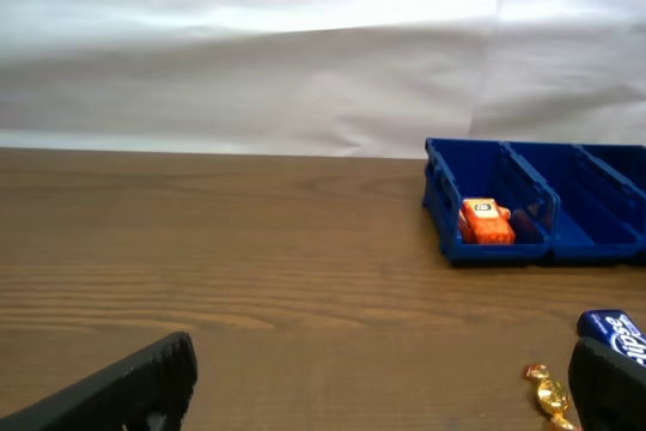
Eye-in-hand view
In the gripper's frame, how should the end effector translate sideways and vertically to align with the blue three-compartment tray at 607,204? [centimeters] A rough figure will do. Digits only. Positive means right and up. [24, -11]
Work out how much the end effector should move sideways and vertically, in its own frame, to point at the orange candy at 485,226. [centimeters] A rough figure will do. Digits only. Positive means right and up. [9, -11]
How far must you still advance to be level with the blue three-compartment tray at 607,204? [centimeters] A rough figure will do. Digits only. 34
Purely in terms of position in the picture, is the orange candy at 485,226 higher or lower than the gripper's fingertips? higher
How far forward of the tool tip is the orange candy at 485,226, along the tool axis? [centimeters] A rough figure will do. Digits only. 28
